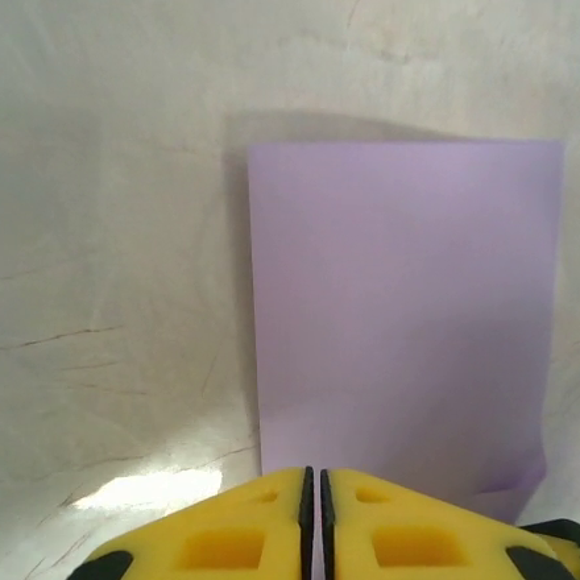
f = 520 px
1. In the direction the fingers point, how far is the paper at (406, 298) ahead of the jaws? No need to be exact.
About 2 in along the axis.
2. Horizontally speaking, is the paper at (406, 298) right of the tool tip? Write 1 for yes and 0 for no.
1
